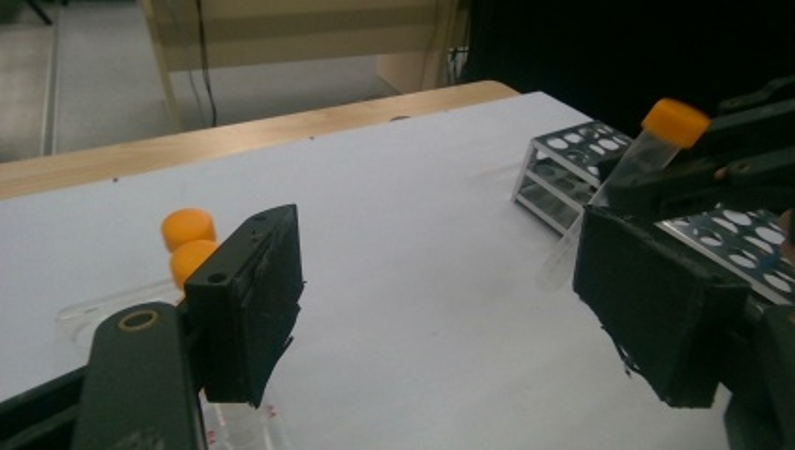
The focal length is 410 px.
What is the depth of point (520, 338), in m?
0.292
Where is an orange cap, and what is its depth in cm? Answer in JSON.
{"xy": [674, 120], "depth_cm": 15.4}
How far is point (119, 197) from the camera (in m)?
0.358
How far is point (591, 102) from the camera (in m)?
1.122
